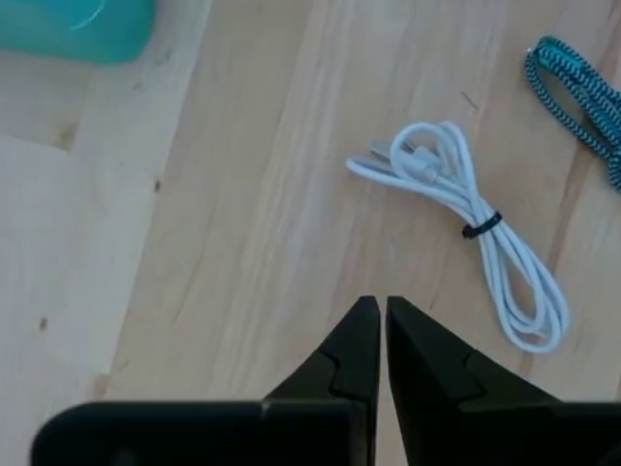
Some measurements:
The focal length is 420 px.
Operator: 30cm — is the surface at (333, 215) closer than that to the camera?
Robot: Yes.
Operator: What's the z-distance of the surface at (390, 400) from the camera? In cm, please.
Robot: 19.4cm.
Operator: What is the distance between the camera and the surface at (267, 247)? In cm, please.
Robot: 20.1cm.
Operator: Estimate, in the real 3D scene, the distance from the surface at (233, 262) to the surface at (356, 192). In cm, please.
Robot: 6.7cm.
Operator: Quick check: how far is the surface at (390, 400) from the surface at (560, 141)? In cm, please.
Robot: 14.8cm.
